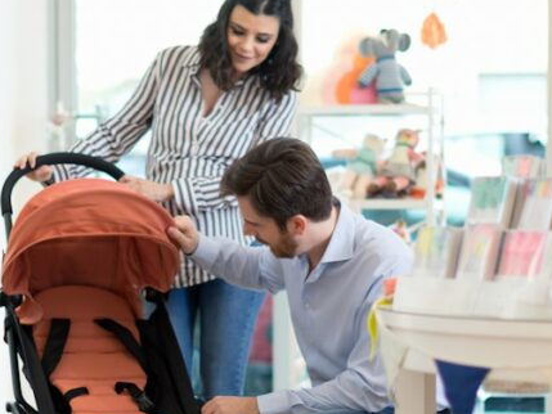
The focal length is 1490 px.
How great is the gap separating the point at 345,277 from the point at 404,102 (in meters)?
1.84

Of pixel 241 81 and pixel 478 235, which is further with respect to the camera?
pixel 241 81

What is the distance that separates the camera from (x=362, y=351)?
3.02 meters

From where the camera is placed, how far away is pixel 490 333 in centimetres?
208

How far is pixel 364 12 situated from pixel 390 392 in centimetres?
261

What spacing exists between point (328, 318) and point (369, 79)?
1.88 meters

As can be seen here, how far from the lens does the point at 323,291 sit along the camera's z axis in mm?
3126

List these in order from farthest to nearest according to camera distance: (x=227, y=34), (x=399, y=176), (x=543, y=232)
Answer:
(x=399, y=176) → (x=227, y=34) → (x=543, y=232)

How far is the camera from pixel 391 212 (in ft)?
16.3

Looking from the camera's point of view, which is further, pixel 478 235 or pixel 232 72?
pixel 232 72

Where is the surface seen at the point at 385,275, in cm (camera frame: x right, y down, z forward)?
(23, 14, 308)

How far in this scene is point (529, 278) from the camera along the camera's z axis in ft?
6.88

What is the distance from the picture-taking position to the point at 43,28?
204 inches

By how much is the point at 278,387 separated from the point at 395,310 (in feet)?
8.63

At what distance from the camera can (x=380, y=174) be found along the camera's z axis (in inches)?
189

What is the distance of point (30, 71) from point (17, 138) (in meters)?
0.24

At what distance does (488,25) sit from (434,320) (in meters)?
2.86

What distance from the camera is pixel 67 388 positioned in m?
3.04

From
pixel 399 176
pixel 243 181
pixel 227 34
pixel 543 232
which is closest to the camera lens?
pixel 543 232

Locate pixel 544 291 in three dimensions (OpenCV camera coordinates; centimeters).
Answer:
(37, 12, 207)

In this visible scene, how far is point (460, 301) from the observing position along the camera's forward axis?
85.9 inches

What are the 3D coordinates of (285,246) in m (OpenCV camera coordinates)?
(0.02, 0.08, 3.02)

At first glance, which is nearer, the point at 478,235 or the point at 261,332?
the point at 478,235
